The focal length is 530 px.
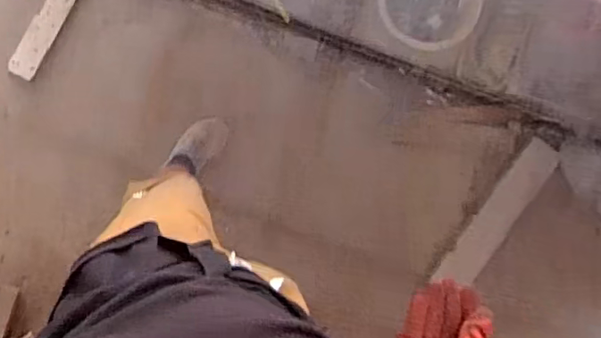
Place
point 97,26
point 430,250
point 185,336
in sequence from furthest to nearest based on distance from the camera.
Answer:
point 430,250 → point 97,26 → point 185,336

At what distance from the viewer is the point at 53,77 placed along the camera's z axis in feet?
4.600

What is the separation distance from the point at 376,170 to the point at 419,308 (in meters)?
0.990

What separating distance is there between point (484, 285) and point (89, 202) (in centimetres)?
127.0

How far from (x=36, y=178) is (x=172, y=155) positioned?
15.80 inches

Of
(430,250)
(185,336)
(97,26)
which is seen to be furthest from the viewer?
(430,250)

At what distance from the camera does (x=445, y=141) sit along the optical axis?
5.436 ft

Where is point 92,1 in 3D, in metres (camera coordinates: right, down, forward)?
(-0.602, -0.489, 1.423)

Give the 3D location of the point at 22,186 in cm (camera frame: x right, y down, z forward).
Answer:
(-78.4, 5.5, 137.9)

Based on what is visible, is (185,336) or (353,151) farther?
(353,151)

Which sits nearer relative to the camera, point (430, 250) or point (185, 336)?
point (185, 336)

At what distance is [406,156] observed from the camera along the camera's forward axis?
66.55 inches

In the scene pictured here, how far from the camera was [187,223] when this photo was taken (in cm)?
80.1

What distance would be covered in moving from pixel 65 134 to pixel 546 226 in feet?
4.602

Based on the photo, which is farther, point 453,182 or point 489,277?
point 489,277

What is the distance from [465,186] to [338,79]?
474 millimetres

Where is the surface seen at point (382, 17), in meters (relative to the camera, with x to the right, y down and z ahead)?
(0.202, -0.397, 1.435)

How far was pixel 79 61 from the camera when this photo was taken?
1.406 metres

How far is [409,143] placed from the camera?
1666 mm

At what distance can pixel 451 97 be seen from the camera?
1.634 meters

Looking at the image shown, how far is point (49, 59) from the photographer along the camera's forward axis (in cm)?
139.8

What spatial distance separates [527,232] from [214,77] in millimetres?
1034

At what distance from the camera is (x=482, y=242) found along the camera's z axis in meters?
1.867
